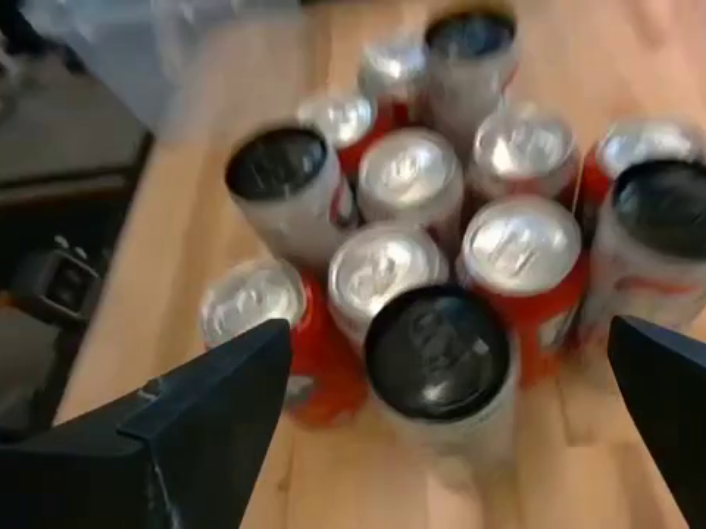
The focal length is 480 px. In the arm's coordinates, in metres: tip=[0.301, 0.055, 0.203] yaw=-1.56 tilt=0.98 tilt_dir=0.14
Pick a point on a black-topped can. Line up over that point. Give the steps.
Black-topped can: at (437, 353)
Spot straight below the gripper: (487, 432)
Offset right in the picture ≈ -0.016 m
Offset up in the picture ≈ 0.026 m
Picture right, in the arm's axes = (cos(yaw), sin(yaw)) = (cos(-1.56), sin(-1.56)) = (0.011, -1.000)
Picture up, in the arm's axes = (-sin(yaw), cos(yaw)) = (1.000, 0.011)
Move = offset right × picture right + offset up × picture up = -0.016 × (0.011, -1.000) + 0.026 × (1.000, 0.011) = (0.026, 0.016) m
Target = tip + move = (0.301, 0.055) + (0.026, 0.016) = (0.327, 0.071) m
Distance to move = √(0.026² + 0.016²) = 0.031 m
Lined up before the move (within 0.02 m)? 0.031 ≥ 0.02, so no
